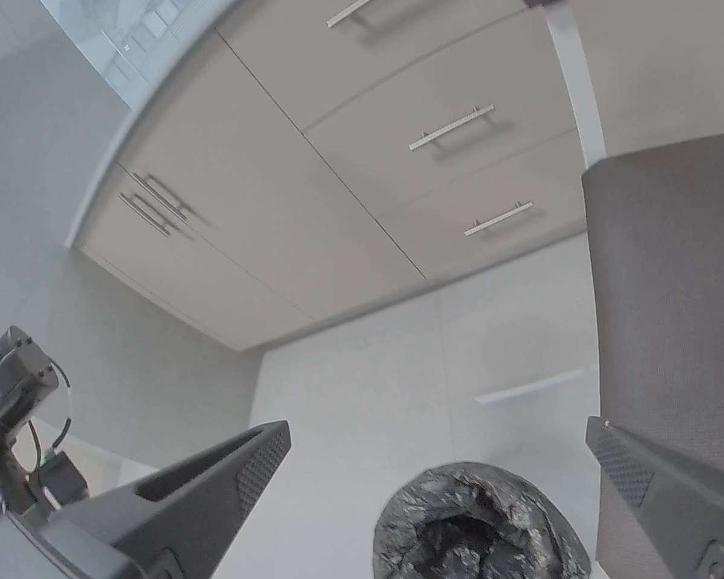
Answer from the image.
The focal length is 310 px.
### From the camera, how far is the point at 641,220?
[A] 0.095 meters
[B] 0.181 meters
[B]

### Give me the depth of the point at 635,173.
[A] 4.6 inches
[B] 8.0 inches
[B]

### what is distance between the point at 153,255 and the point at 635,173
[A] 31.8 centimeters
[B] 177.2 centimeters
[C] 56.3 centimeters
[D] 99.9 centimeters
[D]

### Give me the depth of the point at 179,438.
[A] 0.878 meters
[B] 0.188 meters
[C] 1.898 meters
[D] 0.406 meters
[A]

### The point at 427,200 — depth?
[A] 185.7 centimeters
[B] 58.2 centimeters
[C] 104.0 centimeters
[B]

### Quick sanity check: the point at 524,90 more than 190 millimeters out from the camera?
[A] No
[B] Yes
[B]

